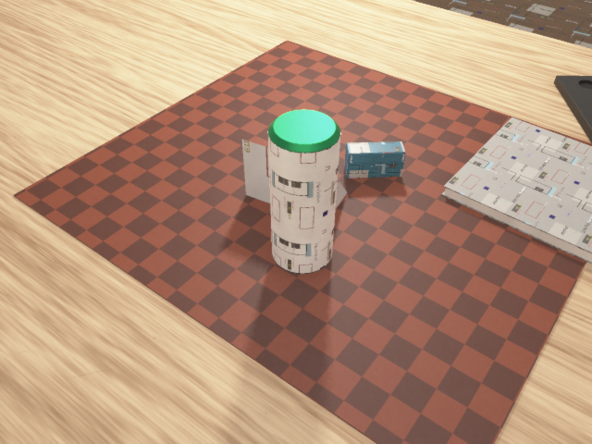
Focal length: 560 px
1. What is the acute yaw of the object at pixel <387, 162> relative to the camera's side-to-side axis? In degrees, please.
3
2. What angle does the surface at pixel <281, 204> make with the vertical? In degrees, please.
0
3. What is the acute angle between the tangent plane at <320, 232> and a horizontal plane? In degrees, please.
90
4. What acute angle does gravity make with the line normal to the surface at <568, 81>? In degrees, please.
1
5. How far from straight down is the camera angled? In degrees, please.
47
